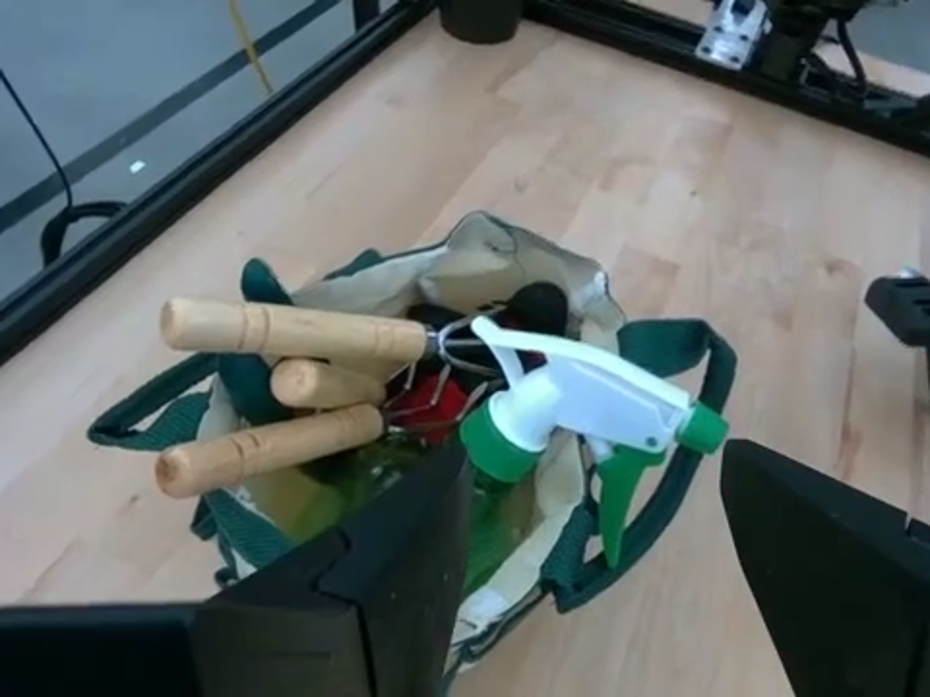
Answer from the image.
Prompt: How far is the green spray bottle at pixel (568,419) from where the picture was taken?
Response: Approx. 21.5 cm

